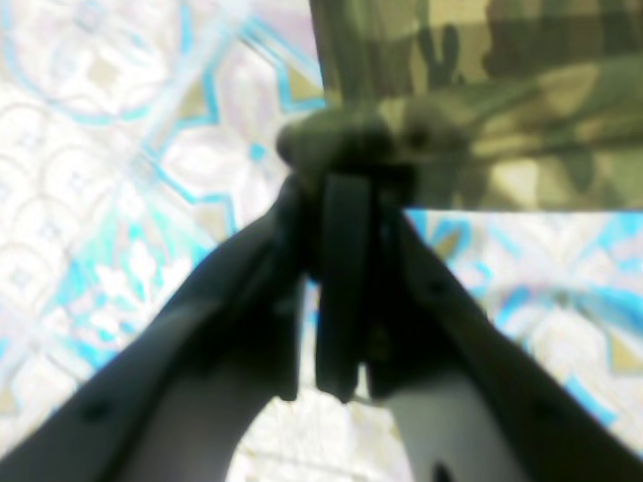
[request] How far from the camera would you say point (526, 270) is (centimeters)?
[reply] 22.9 centimeters
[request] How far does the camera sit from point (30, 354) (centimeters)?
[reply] 26.6 centimeters
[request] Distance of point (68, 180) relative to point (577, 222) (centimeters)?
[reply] 22.3 centimeters
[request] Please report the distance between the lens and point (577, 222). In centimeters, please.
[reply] 22.2 centimeters
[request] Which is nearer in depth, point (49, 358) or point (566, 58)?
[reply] point (566, 58)
